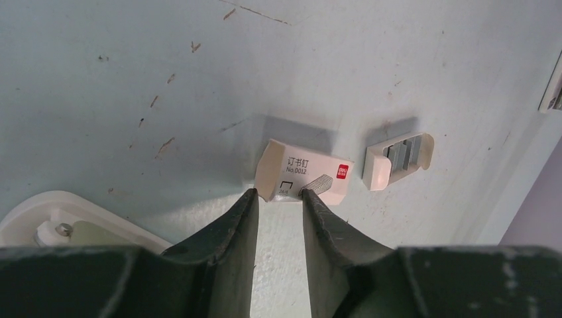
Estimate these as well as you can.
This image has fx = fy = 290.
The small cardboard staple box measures 1.1 in across.
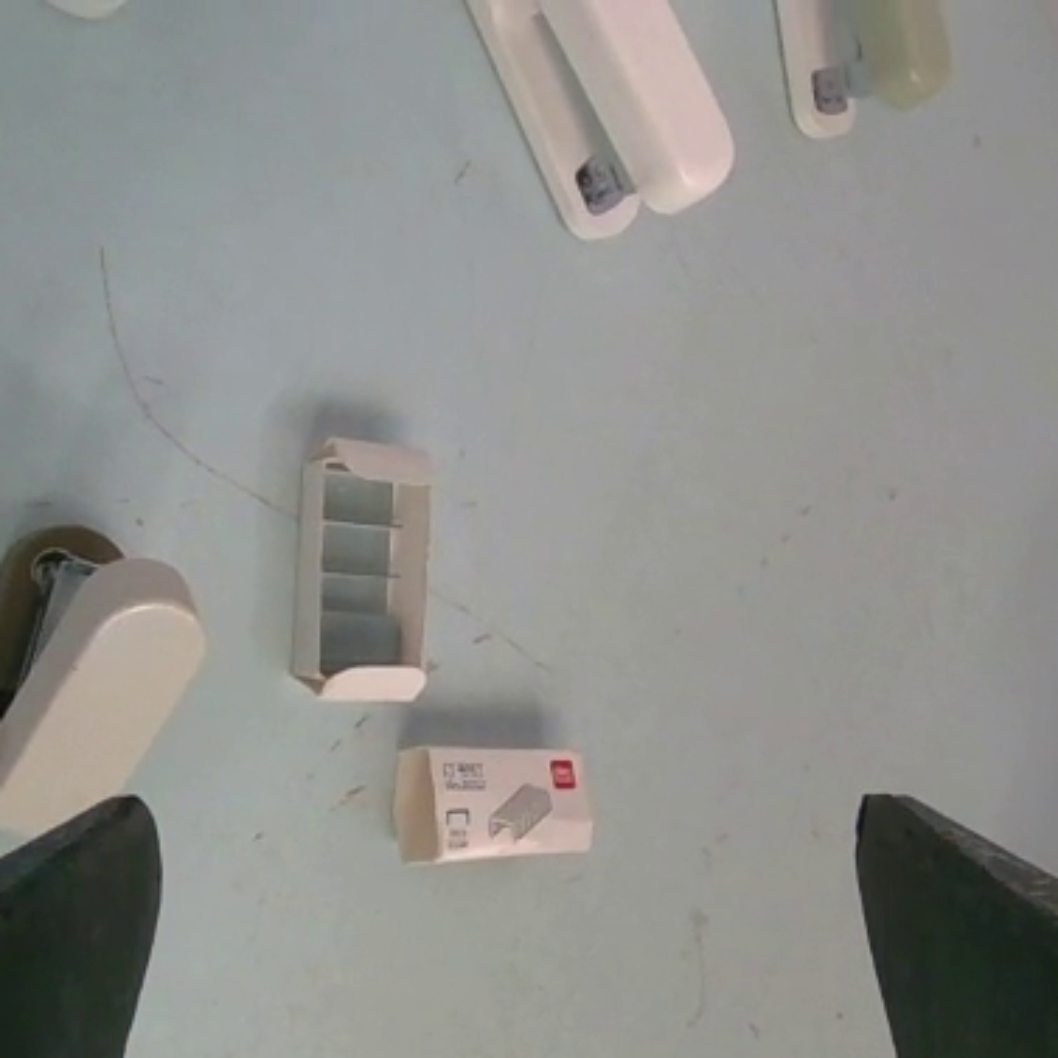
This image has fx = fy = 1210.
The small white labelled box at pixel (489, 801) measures 1.1 in across.
